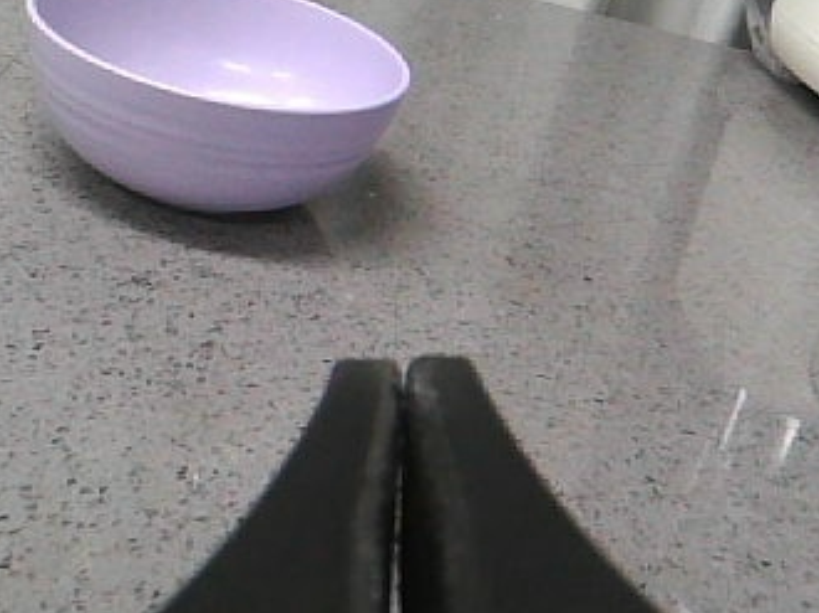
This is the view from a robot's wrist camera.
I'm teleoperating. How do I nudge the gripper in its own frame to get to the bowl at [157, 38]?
96 mm to the left, 64 mm down, 371 mm forward
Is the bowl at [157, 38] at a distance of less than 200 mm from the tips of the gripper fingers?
no
